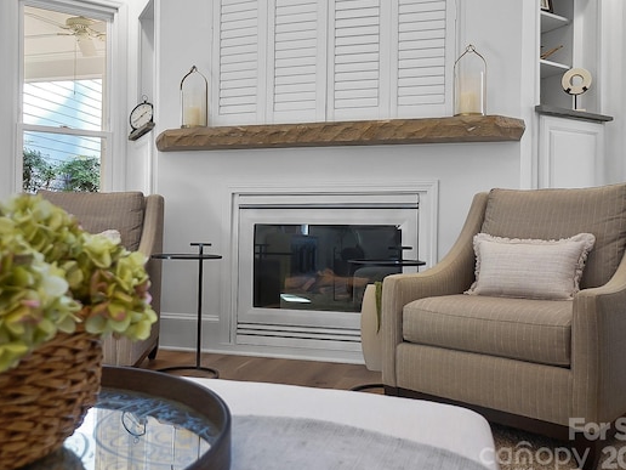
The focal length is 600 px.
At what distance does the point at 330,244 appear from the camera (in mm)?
3459

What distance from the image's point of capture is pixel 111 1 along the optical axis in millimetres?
4422

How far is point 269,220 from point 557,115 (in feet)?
5.66

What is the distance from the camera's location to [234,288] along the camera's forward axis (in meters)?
3.55

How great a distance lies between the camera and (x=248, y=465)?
795 millimetres

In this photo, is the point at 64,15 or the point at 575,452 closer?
the point at 575,452

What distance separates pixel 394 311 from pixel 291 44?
185 centimetres

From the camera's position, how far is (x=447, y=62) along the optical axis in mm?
3244

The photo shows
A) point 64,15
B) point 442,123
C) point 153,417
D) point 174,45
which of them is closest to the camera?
point 153,417

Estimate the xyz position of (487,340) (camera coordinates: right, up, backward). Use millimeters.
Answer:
(590, -358, -2059)

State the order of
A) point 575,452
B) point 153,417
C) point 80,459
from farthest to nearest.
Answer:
point 575,452
point 153,417
point 80,459

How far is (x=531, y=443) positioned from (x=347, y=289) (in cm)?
153

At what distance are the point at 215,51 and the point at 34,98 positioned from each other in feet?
5.15

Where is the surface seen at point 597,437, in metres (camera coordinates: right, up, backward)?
(0.86, -0.61, -1.84)

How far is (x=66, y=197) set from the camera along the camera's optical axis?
3.37m

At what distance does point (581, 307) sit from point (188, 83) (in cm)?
261

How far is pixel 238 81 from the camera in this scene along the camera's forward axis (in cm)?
355

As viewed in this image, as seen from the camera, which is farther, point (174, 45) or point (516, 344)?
point (174, 45)

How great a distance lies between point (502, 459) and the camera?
195 cm

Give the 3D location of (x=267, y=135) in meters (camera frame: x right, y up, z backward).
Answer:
(-0.25, 0.55, -3.35)

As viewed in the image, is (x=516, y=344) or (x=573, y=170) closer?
(x=516, y=344)

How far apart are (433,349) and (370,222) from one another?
1229 mm

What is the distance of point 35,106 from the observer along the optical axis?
4278 mm
